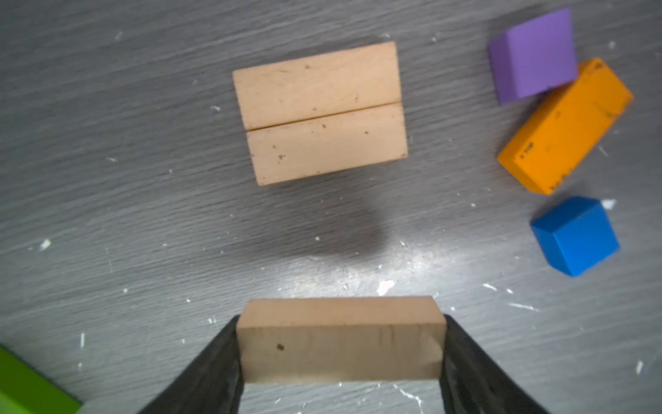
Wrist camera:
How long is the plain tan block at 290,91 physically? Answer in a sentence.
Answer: The overall length of the plain tan block at 290,91 works out to 7.4 cm.
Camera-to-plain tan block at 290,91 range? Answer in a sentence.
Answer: The plain tan block at 290,91 lies at roughly 10.5 cm from the camera.
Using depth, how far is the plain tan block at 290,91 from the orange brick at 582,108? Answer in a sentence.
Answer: A string stretched from the plain tan block at 290,91 to the orange brick at 582,108 would measure 14.0 cm.
